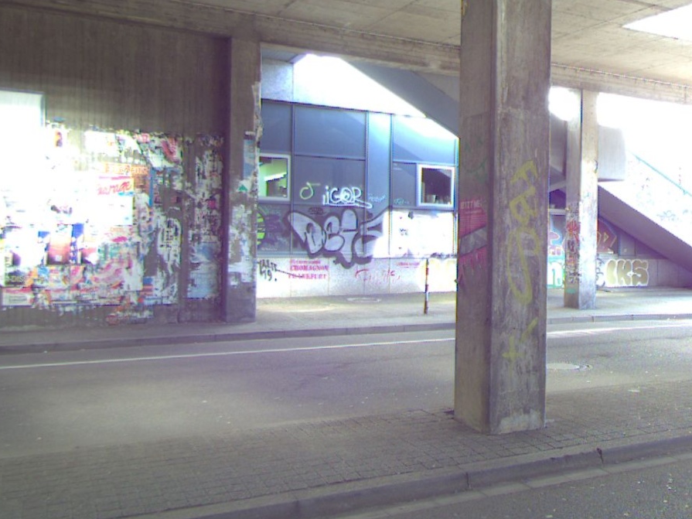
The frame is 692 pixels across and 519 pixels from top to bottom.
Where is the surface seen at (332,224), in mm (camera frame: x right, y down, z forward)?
(-268, -751, 17291)

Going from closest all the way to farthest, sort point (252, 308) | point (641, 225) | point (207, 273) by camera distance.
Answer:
1. point (207, 273)
2. point (252, 308)
3. point (641, 225)

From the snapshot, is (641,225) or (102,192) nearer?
(102,192)

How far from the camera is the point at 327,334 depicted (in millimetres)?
11452

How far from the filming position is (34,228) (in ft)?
39.4

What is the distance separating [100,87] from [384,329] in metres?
5.49

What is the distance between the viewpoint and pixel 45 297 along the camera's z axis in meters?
12.1

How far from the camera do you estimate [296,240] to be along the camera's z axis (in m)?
17.0

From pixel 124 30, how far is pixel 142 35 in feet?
0.82

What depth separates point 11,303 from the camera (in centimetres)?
1196

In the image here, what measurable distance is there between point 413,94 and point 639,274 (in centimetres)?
915

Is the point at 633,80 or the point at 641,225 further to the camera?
the point at 641,225

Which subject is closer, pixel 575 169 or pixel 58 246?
pixel 58 246

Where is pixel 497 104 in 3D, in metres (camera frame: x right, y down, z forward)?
(1.04, -1.02, 5.10)

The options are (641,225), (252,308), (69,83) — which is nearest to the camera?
(69,83)

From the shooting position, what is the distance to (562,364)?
826cm

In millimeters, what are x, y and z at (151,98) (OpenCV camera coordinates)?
(-2919, -2398, 12465)

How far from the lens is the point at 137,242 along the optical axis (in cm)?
1252

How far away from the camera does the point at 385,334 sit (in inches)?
443

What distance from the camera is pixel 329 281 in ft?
56.8

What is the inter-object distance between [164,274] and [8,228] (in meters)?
2.18

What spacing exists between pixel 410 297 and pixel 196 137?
5870 mm

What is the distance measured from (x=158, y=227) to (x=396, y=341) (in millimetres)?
4357
